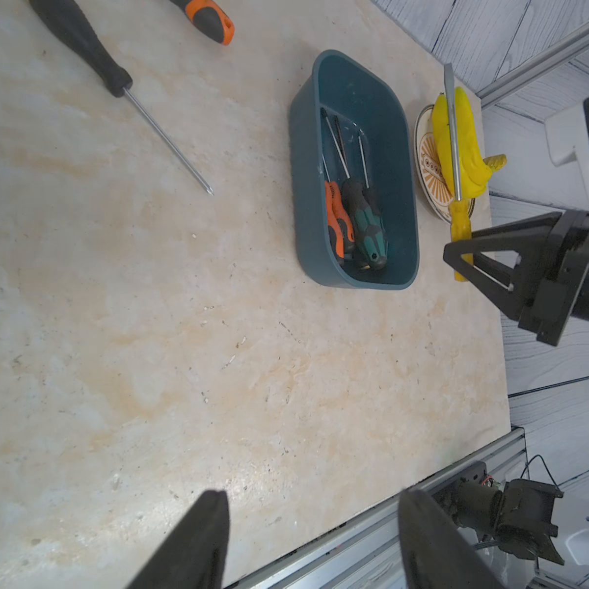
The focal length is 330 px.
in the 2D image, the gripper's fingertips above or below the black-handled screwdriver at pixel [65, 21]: below
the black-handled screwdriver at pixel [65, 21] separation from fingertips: 34.2 cm
